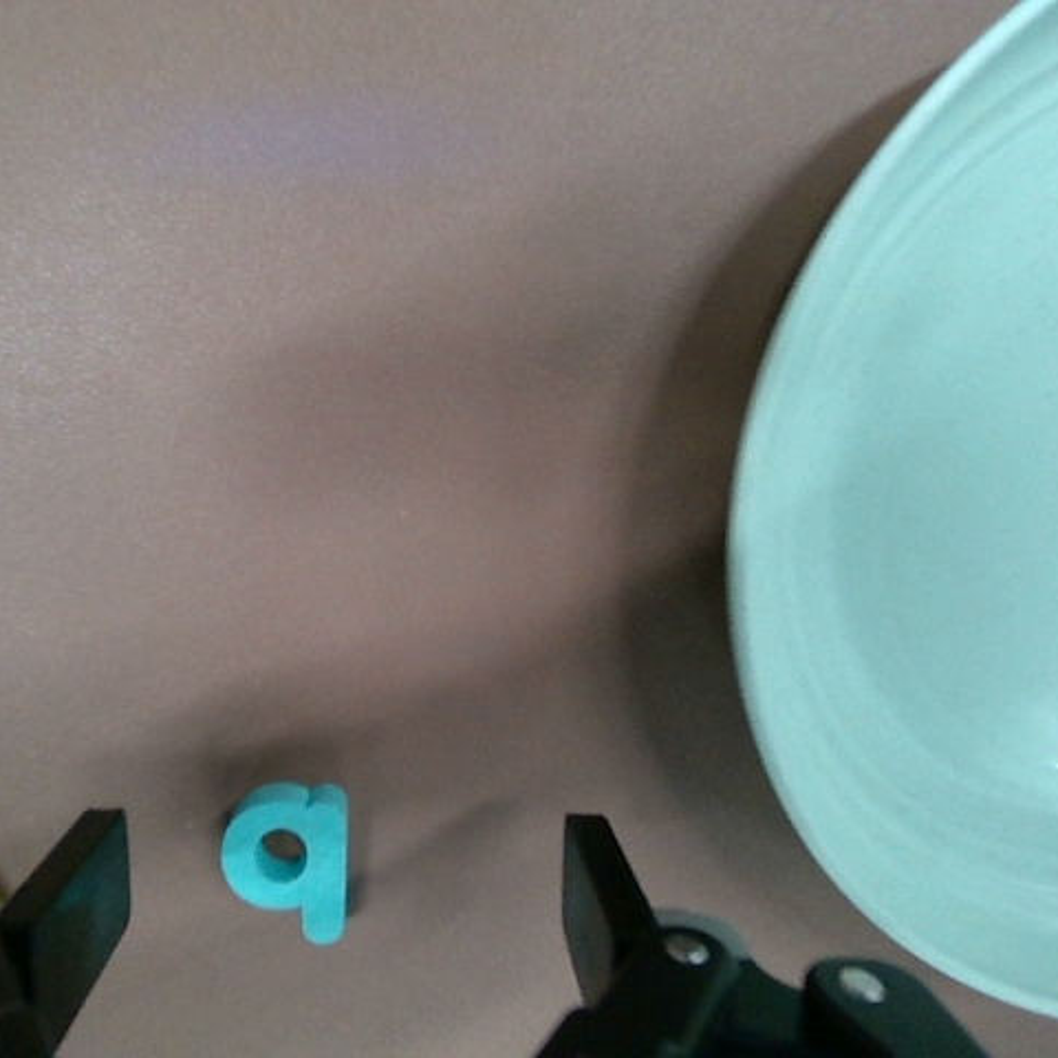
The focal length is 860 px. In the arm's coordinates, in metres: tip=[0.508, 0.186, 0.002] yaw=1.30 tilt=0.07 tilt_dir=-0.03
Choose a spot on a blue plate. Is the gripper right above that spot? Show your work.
Blue plate: pixel (920, 516)
Spot straight below the gripper: (352, 840)
Gap right in the image ≈ 0.108 m
Gap up in the image ≈ 0.062 m
Image right, in the arm's axes = (cos(yaw), sin(yaw)) = (cos(1.30), sin(1.30)) = (0.267, 0.964)
Image up, in the arm's axes = (-sin(yaw), cos(yaw)) = (-0.964, 0.267)
Move = gap right × image right + gap up × image up = 0.108 × (0.267, 0.964) + 0.062 × (-0.964, 0.267) = (-0.031, 0.121) m
New position = tip + move = (0.508, 0.186) + (-0.031, 0.121) = (0.477, 0.307) m
Length of the move = √((-0.031)² + 0.121²) = 0.125 m
Lined up (within 0.02 m)? 0.125 ≥ 0.02, so no
